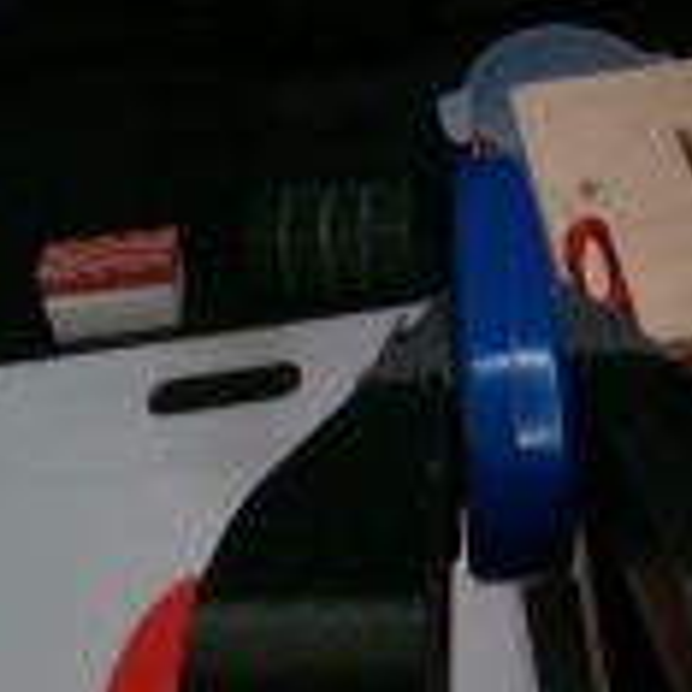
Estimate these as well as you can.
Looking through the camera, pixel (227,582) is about 81 mm away.
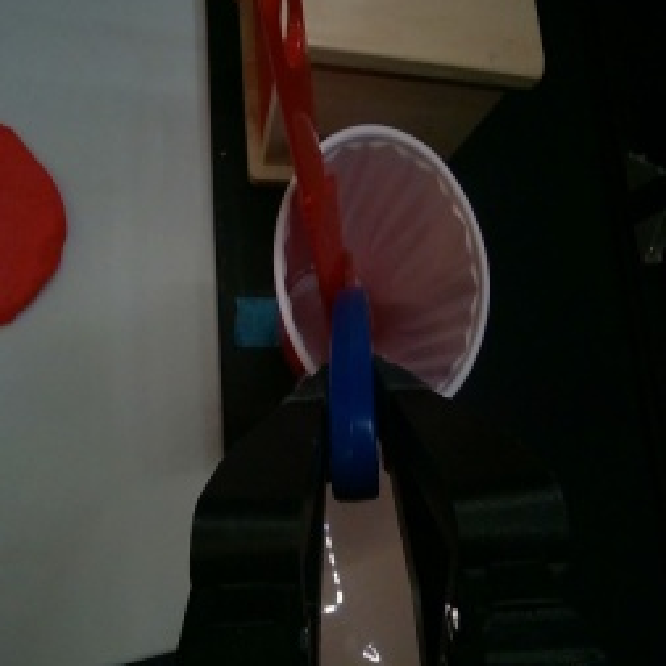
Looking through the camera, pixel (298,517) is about 73 mm away.
